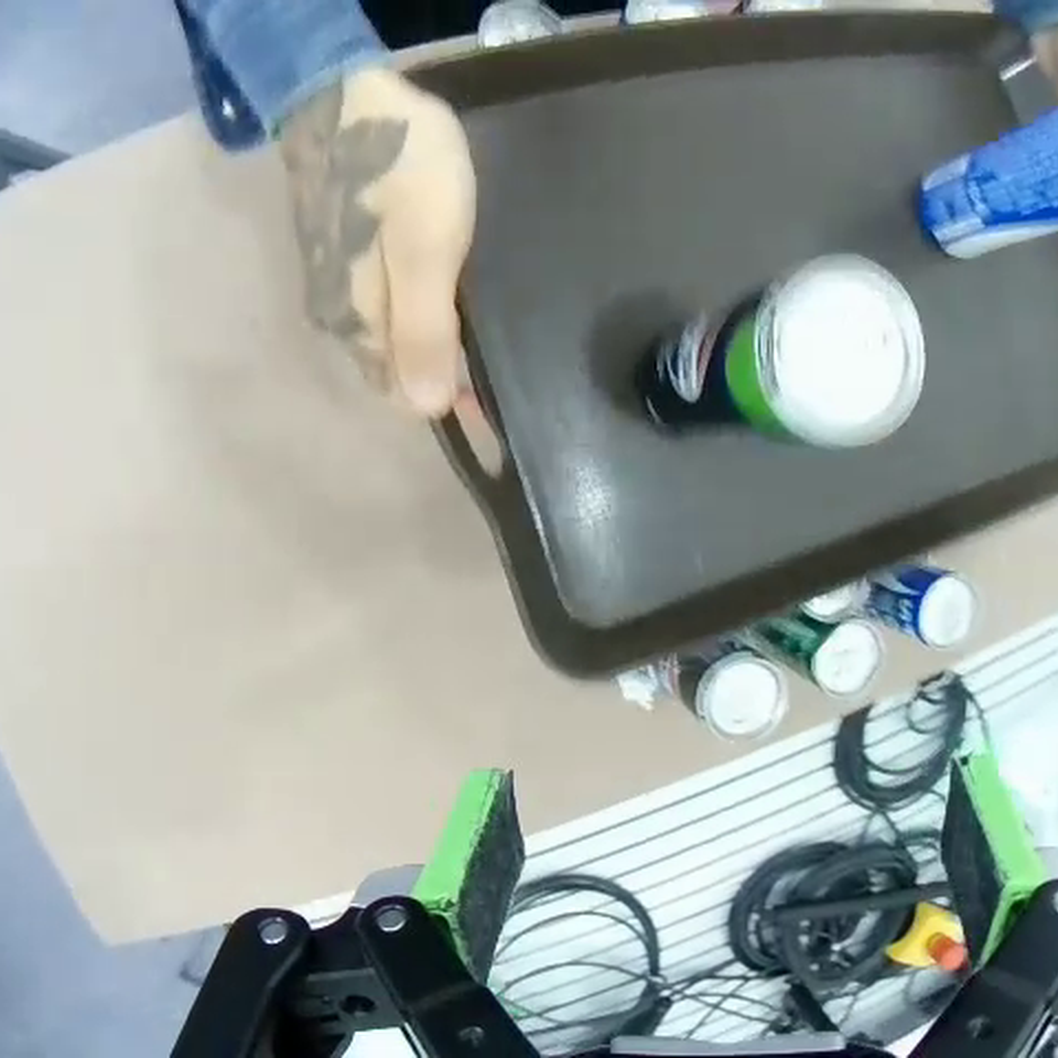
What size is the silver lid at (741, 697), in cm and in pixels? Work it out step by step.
Real size ≈ 5.3 cm
Edges: (722, 737), (761, 658)
Size in the image = √((761 − 722)² + (737 − 658)²) = 88 px
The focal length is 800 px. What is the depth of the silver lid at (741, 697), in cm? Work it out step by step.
Distance = focal length × real size ÷ size in the image = 800 × 5.3 ÷ 88 = 48.2 cm
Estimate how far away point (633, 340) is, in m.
0.393
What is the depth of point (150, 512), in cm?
49.5
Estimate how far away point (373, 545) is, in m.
0.537
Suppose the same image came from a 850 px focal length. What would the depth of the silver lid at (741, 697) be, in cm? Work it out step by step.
Distance = focal length × real size ÷ size in the image = 850 × 5.3 ÷ 88 = 51.2 cm
